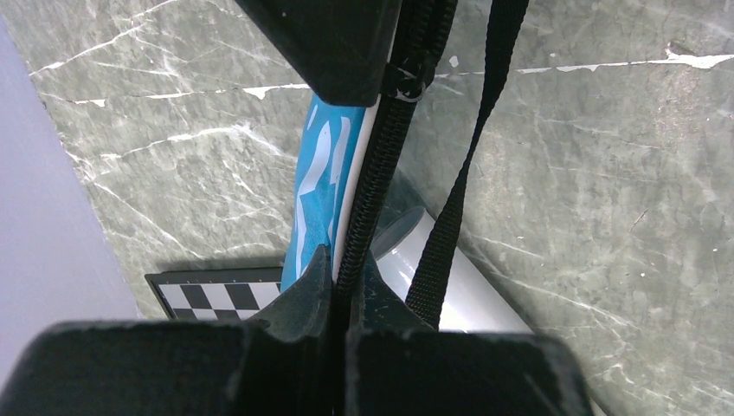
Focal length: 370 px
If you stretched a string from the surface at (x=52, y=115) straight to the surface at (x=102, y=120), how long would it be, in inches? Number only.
3.0
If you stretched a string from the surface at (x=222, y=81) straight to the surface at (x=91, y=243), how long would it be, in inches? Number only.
12.2
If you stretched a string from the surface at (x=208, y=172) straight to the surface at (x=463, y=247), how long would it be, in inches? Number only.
10.1
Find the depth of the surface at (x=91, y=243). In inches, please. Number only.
18.5
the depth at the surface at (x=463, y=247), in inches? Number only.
12.4
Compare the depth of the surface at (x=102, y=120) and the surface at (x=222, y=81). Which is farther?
surface at (x=102, y=120)
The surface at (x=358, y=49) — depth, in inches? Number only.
2.9
